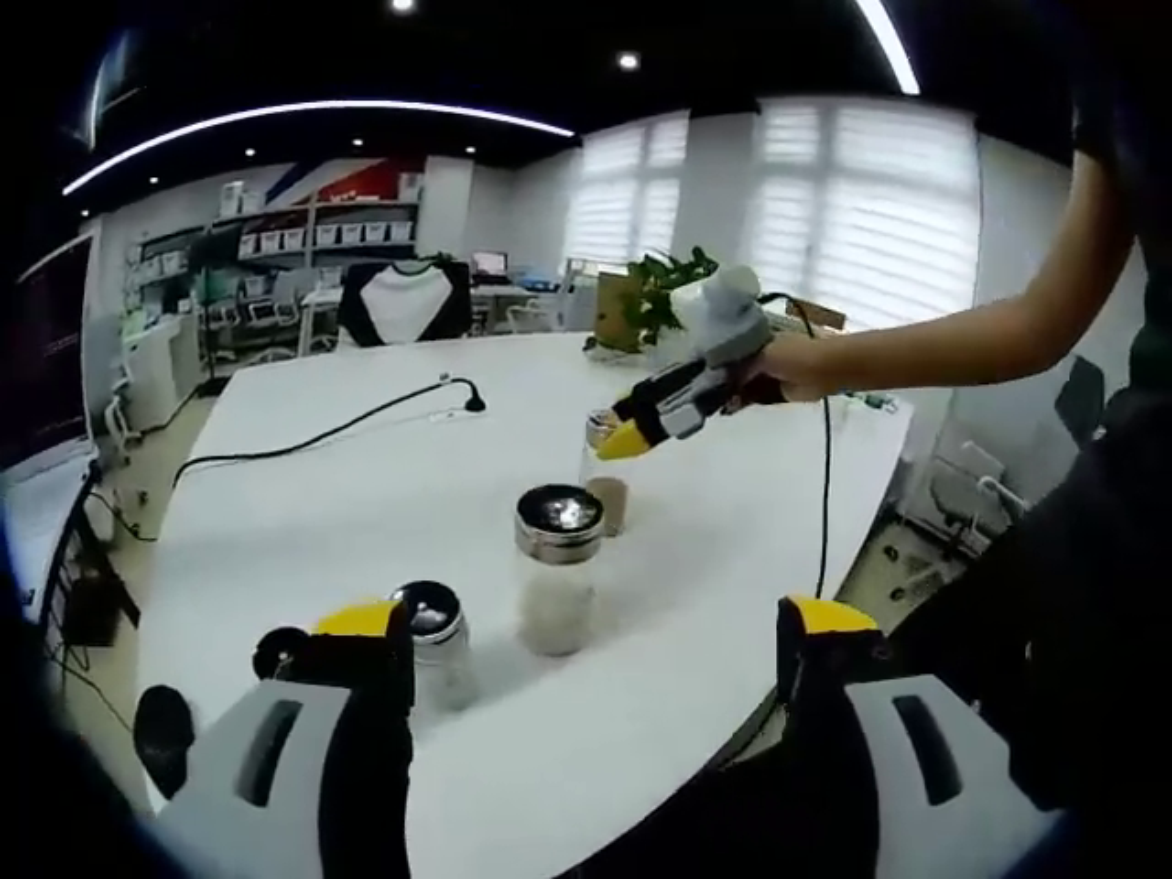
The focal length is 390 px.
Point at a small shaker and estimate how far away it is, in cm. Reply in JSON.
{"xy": [436, 618], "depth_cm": 17.1}
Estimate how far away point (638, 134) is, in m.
2.861
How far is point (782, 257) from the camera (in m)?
2.180
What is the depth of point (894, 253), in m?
1.587
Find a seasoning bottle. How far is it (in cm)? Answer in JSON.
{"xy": [559, 517], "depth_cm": 21.7}
